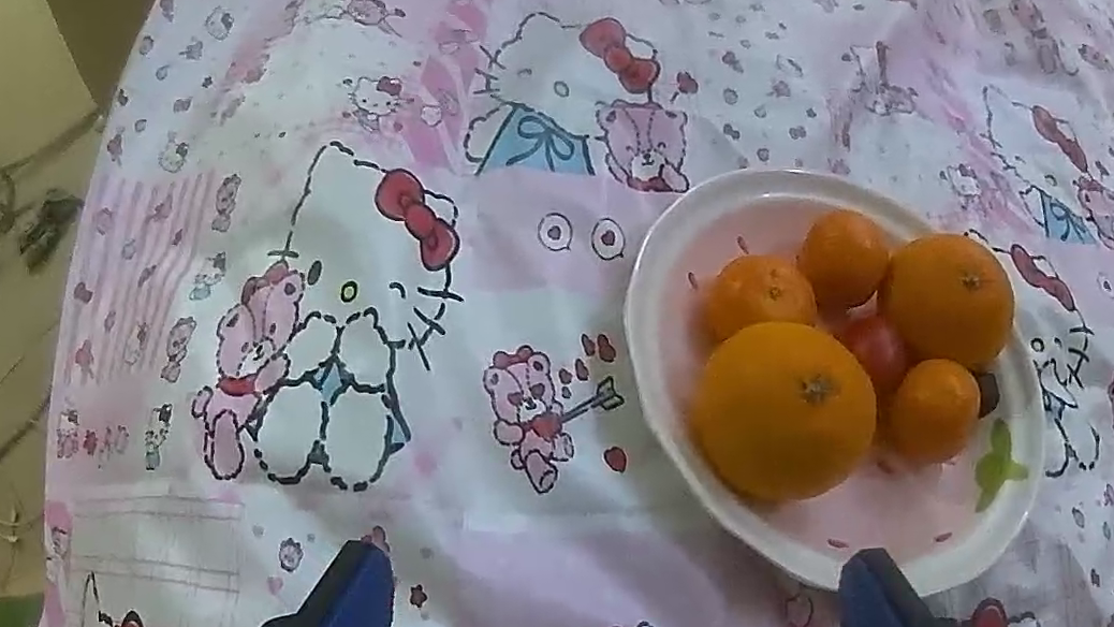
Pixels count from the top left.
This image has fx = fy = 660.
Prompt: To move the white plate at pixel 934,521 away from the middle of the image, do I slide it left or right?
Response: right

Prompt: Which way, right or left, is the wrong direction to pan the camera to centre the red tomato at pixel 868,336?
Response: left

